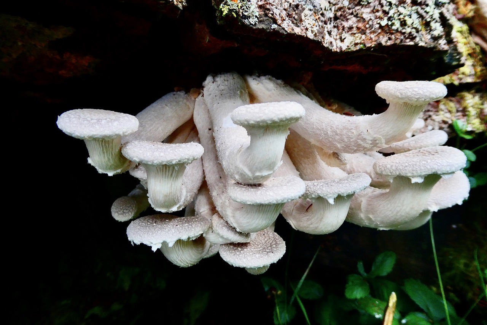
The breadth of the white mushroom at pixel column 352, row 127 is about 5.4 cm.
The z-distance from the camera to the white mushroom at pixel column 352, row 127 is 24.3 cm.
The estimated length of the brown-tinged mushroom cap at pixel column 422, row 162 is 6.5 cm.
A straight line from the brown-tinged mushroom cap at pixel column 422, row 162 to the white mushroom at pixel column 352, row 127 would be 5.3 cm long.
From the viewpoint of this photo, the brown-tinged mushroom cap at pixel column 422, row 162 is 22.9 cm away.
